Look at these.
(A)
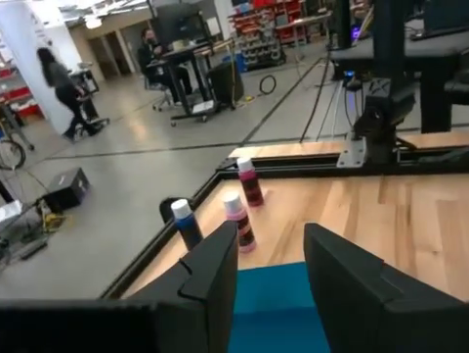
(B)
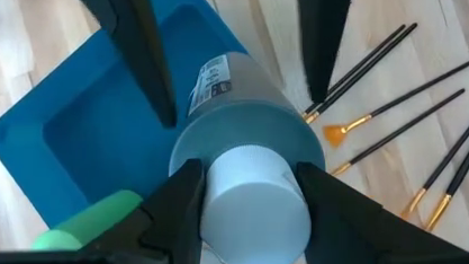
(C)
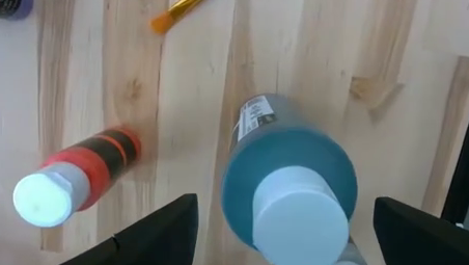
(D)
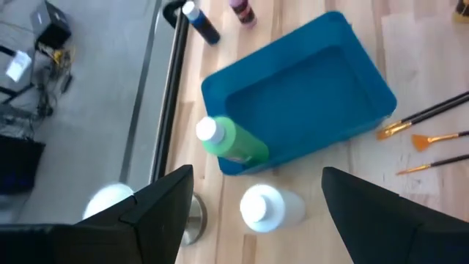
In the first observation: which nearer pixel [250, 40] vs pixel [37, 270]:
Pixel [37, 270].
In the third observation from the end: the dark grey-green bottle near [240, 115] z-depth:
11 centimeters.
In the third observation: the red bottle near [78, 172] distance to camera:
17 centimeters.
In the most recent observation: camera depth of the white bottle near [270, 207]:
24 centimeters.
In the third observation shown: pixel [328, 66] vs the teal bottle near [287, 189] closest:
The teal bottle near [287, 189].
